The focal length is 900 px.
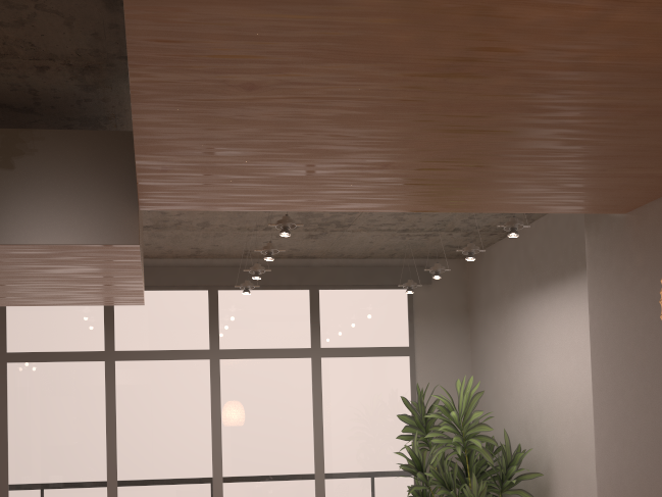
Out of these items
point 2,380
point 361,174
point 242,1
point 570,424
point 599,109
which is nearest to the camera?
point 242,1

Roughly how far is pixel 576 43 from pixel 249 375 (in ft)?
21.3

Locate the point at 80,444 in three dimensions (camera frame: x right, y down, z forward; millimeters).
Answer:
(-2412, 1865, 8385)

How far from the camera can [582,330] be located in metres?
6.95

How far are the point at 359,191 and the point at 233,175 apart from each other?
66 cm

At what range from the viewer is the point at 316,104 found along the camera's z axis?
319 centimetres

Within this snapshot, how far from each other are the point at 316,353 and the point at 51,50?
5.35 metres

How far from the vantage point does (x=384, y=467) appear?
29.2 ft

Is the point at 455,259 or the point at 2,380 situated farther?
the point at 455,259

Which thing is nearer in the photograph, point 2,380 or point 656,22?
point 656,22

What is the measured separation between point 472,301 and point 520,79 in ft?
21.0

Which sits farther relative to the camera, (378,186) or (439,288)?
(439,288)

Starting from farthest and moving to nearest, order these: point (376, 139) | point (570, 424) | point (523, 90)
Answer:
point (570, 424) > point (376, 139) > point (523, 90)

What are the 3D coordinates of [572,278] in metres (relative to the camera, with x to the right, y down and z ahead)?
(1.88, 0.24, 7.16)

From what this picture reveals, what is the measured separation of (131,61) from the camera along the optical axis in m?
2.77

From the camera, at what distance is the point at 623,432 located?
4.90 m

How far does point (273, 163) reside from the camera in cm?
385

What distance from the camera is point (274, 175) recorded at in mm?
4007

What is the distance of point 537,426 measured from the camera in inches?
303

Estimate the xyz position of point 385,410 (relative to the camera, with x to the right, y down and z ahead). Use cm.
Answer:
(55, 164, 902)

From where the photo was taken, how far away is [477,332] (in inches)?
360

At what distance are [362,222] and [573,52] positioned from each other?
488 centimetres

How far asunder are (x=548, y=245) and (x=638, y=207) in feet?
9.01
